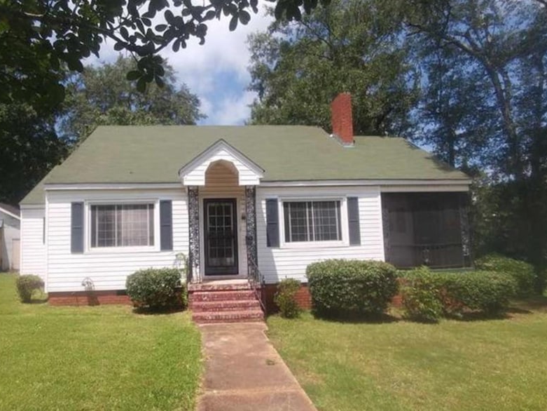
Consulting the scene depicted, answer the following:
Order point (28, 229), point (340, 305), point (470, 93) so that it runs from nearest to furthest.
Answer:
1. point (340, 305)
2. point (28, 229)
3. point (470, 93)

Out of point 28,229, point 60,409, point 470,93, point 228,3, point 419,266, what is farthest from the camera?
point 470,93

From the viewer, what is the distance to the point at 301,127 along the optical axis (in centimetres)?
1801

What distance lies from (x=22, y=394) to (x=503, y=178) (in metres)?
18.7

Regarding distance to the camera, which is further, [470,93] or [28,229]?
[470,93]

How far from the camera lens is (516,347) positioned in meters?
8.97

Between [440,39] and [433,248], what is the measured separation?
1119 centimetres

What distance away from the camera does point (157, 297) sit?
38.1ft

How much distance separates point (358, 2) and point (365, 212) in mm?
15550

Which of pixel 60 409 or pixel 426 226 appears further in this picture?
pixel 426 226

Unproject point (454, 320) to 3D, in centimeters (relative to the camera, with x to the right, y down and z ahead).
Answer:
(419, 267, 1151)

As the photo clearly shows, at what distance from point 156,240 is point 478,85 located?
15866 mm

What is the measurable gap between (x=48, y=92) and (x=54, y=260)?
996 centimetres

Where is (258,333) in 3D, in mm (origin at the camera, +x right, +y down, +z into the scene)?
(-293, 2422, 9381)

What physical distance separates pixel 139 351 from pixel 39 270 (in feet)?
37.4

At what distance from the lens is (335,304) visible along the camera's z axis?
11267mm

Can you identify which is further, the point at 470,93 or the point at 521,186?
the point at 470,93

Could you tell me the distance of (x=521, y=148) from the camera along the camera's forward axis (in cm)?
1840

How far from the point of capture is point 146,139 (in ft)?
52.4

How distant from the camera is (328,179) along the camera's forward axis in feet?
44.3

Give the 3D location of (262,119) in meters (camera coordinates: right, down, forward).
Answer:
(-0.59, -4.80, 27.73)

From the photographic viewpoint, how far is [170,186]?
12.9 m

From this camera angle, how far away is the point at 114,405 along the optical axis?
5.48 meters
